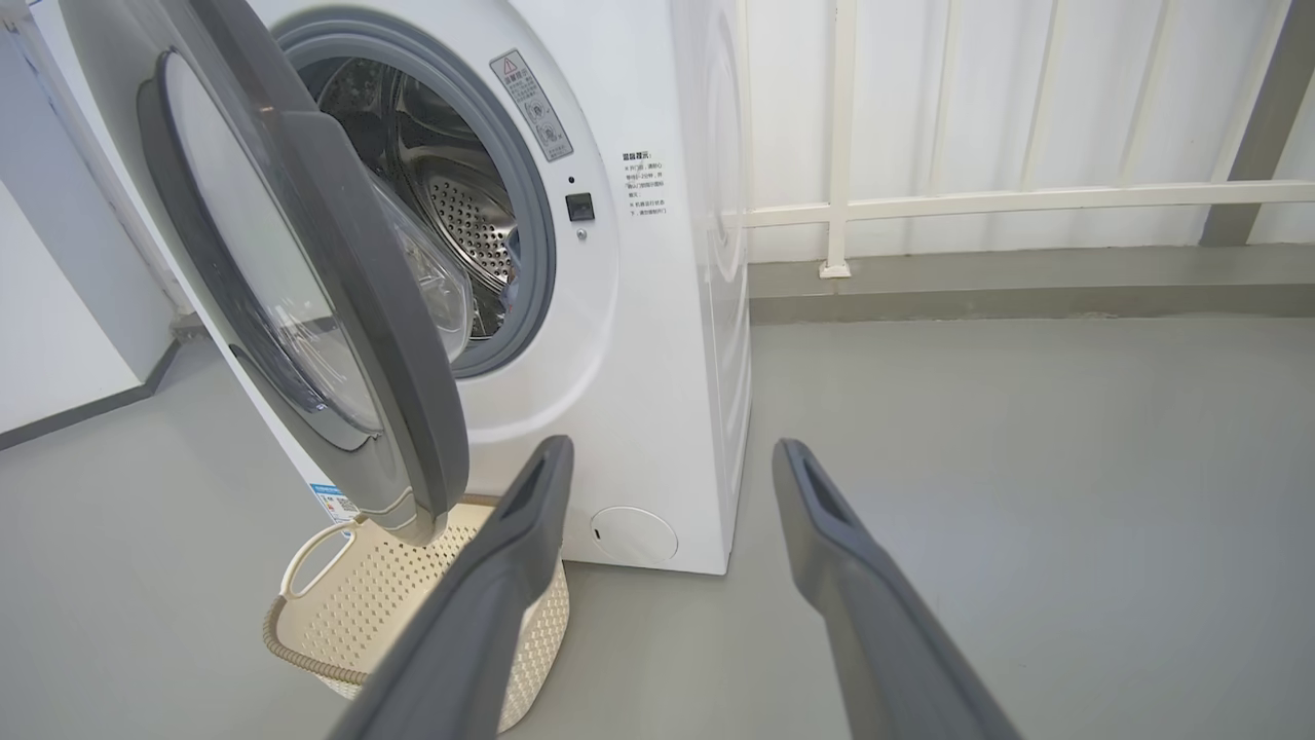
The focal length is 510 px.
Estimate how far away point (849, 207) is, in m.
1.058
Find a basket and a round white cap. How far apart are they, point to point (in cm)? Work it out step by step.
Basket: pixel (390, 596), depth ≈ 61.7 cm
Round white cap: pixel (634, 535), depth ≈ 57.7 cm
Offset across the image ≈ 31.5 cm
Depth offset = 61.7 - 57.7 = 4.0 cm
Total distance = √(offset across the image² + depth offset²) = √(31.5² + 4.0²) = 31.8 cm
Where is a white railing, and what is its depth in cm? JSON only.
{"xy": [1027, 195], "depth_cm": 102.9}
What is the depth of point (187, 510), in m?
0.869
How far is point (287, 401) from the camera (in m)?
0.501
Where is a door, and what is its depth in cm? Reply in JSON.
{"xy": [380, 339], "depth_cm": 22.9}
